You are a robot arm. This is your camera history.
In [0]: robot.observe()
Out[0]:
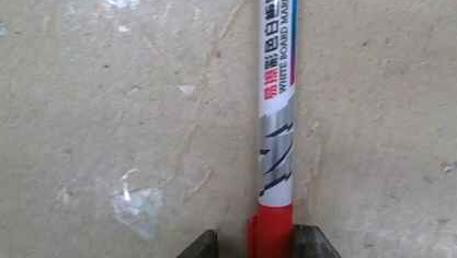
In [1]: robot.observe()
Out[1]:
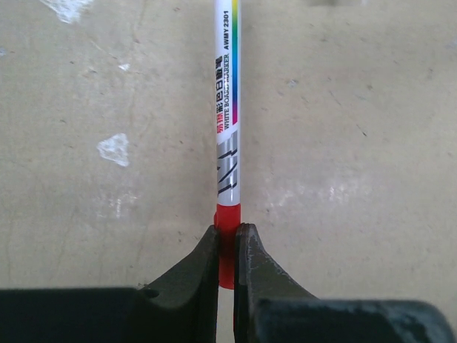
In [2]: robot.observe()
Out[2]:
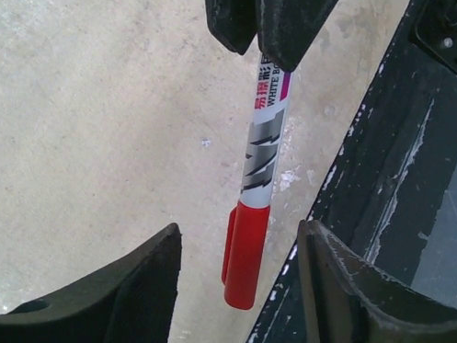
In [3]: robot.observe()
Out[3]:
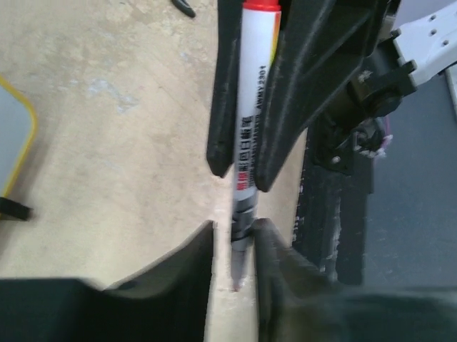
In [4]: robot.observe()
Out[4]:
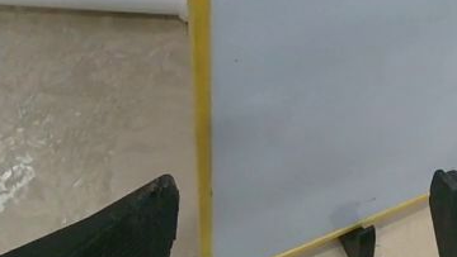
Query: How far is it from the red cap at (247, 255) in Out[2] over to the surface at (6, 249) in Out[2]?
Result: ~18.1 cm
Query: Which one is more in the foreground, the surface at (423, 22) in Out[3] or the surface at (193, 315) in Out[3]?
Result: the surface at (193, 315) in Out[3]
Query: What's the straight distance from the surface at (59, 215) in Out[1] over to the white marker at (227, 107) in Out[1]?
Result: ~11.6 cm
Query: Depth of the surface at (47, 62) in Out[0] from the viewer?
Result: ~14.4 cm
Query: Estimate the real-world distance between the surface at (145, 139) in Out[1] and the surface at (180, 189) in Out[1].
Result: ~3.3 cm
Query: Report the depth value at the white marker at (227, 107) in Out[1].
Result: ~12.9 cm
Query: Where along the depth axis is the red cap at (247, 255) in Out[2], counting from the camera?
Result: ~12.8 cm
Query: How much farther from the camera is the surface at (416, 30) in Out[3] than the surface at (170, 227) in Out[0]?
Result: 18.0 cm
